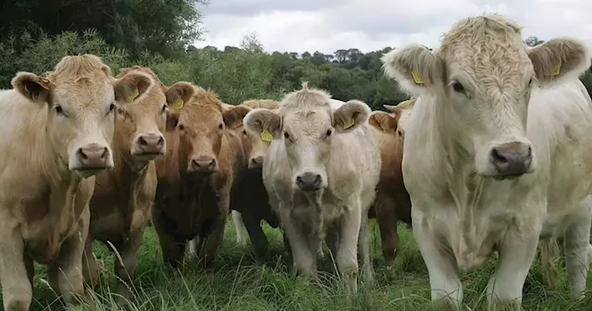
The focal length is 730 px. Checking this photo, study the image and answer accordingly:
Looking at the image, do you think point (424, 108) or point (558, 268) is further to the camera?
point (558, 268)

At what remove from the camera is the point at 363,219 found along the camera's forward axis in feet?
25.4

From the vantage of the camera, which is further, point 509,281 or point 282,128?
point 282,128

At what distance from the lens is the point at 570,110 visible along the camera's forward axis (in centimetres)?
543

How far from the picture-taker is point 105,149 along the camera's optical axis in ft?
14.8

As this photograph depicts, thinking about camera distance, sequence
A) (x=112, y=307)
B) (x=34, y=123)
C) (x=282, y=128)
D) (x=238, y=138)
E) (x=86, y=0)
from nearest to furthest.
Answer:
(x=112, y=307), (x=34, y=123), (x=282, y=128), (x=238, y=138), (x=86, y=0)

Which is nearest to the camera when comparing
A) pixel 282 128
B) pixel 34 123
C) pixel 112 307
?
pixel 112 307

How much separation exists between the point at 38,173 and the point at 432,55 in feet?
9.07

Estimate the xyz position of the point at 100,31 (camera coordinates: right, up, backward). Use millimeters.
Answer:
(-4997, 3177, -18578)

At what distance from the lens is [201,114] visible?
707 cm

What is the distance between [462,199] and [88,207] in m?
2.77

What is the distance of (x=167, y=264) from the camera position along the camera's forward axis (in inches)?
273

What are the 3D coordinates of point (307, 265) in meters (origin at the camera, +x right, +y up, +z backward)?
(0.11, -1.00, -6.63)

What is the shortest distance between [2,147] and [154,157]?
1.11 metres

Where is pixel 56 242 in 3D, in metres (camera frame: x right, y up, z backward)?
(-1.67, -0.60, -5.08)

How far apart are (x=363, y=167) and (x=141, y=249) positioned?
8.90 feet

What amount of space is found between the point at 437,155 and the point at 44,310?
120 inches

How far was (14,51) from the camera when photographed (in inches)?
627

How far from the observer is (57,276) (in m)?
5.41

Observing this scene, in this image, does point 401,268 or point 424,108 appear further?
point 401,268

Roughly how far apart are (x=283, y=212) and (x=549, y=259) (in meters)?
2.39

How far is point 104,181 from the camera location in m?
5.98

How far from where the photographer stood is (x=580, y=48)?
4.31 metres
